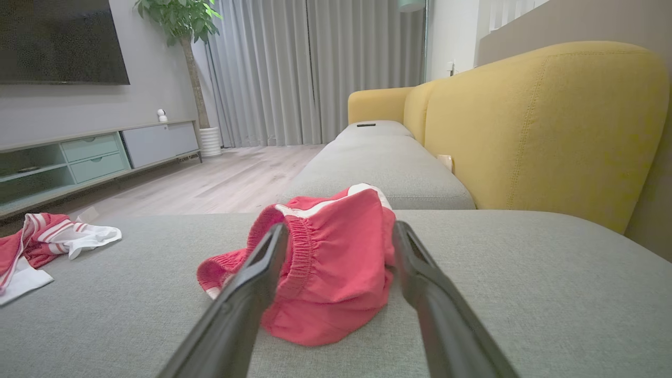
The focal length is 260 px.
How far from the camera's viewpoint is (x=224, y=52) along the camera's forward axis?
3.656 meters

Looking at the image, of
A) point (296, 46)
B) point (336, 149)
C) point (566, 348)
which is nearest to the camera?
point (566, 348)

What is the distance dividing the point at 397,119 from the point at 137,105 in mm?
2772

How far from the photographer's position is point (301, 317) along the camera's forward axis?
23.1cm

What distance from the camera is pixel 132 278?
336mm

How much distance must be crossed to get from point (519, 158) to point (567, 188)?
12.0 cm

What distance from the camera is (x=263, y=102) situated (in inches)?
151.72

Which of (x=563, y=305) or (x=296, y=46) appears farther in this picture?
(x=296, y=46)

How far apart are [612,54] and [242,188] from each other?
202.0cm

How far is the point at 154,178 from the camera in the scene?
2.499 metres

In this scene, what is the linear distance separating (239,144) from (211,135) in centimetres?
83.5

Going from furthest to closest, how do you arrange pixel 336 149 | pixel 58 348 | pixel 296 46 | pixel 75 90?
pixel 296 46 > pixel 75 90 > pixel 336 149 > pixel 58 348

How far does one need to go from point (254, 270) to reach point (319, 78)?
13.178ft

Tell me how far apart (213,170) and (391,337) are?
2.817 m

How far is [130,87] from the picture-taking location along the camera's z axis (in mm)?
2571

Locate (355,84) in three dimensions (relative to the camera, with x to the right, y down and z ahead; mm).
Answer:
(262, -1754, 3605)

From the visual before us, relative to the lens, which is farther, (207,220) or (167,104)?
(167,104)

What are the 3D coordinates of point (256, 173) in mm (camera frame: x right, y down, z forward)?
(-762, -349, 2465)

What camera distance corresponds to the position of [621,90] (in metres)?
0.473

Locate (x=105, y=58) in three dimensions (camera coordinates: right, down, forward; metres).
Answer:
(-2.062, -1.358, 2.207)

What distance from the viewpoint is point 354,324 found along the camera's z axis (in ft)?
0.770

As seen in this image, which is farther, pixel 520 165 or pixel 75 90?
pixel 75 90

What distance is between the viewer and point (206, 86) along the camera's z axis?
3.689 m
